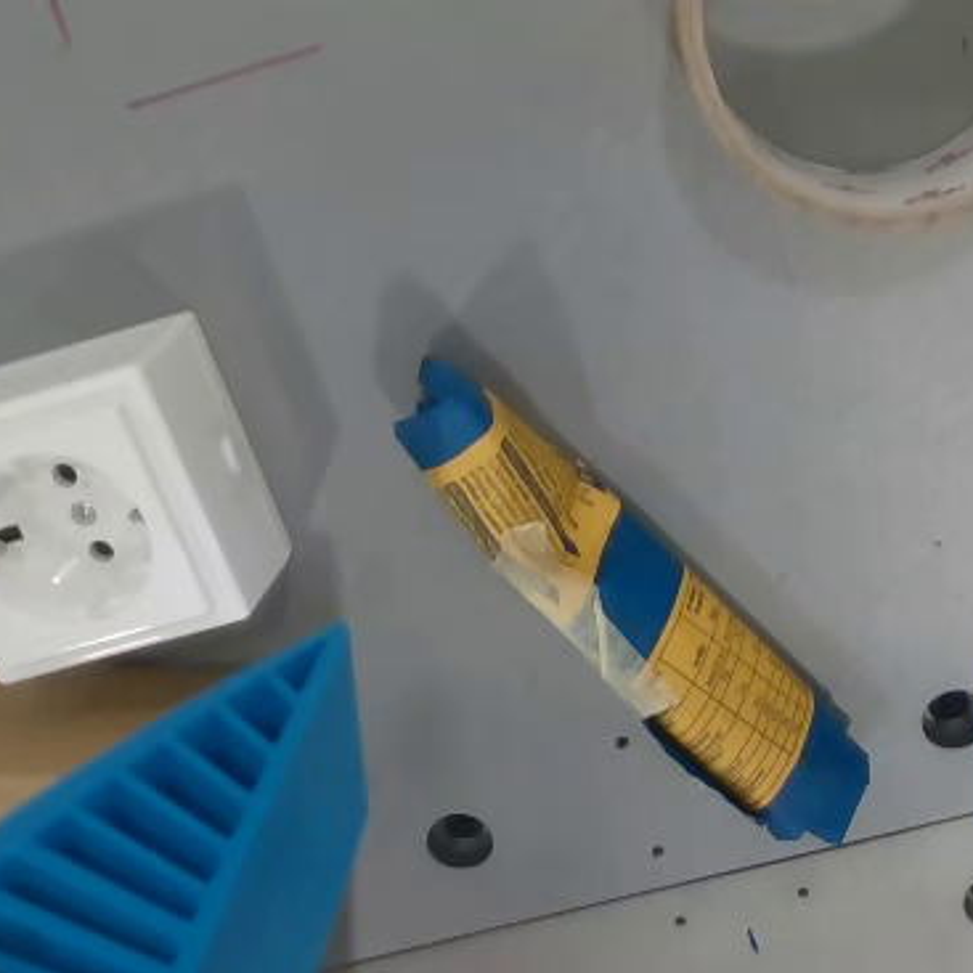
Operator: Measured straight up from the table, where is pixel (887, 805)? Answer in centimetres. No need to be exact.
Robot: Its height is 0 centimetres.
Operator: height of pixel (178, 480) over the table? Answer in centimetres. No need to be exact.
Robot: It's 4 centimetres up.
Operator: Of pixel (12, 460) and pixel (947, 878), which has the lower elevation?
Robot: Pixel (947, 878) is lower.
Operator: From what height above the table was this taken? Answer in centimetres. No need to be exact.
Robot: It's 38 centimetres up.
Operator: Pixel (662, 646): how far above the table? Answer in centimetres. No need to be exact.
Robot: Its height is 3 centimetres.
